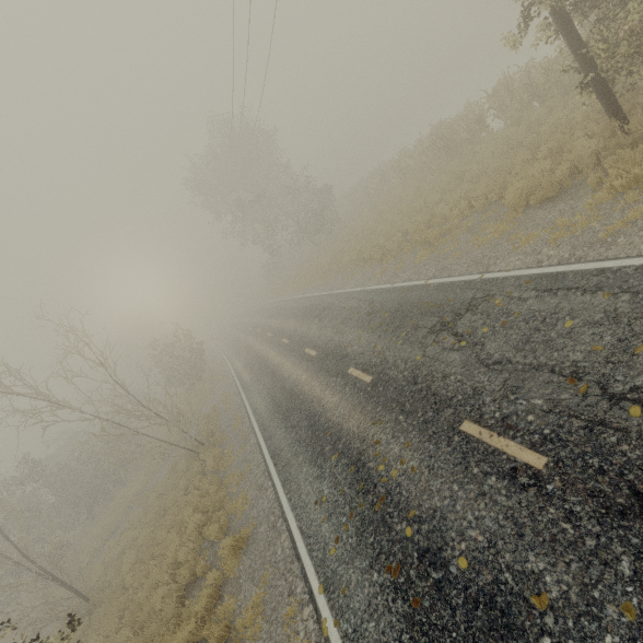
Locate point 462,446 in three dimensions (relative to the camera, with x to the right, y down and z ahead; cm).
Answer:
(221, 195, 547)

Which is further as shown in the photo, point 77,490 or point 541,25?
point 77,490

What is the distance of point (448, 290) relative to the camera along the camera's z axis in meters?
9.32

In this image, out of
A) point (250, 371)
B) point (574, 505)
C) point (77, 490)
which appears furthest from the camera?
point (77, 490)

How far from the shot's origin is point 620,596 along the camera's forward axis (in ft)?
10.1

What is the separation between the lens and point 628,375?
4271 mm

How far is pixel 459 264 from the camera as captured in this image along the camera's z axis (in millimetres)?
10273

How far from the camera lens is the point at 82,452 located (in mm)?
28242

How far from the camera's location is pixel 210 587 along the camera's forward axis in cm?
821

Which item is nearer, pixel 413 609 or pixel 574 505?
pixel 574 505

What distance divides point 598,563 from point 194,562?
1032 cm

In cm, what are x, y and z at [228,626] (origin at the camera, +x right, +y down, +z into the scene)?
(-188, 616, 724)

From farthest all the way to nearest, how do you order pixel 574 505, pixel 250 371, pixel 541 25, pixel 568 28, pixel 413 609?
pixel 250 371
pixel 541 25
pixel 568 28
pixel 413 609
pixel 574 505

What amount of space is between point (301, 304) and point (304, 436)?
546 inches

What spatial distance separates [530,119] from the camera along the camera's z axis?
1302cm

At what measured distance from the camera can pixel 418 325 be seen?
919cm

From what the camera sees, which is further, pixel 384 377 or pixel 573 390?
pixel 384 377

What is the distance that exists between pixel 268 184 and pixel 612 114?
102 ft

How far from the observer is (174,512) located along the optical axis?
14.4 meters

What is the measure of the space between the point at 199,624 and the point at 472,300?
9.61m

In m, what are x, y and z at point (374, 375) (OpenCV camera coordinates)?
(1.39, 1.39, 9.09)

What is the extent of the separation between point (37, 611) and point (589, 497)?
29.3 metres
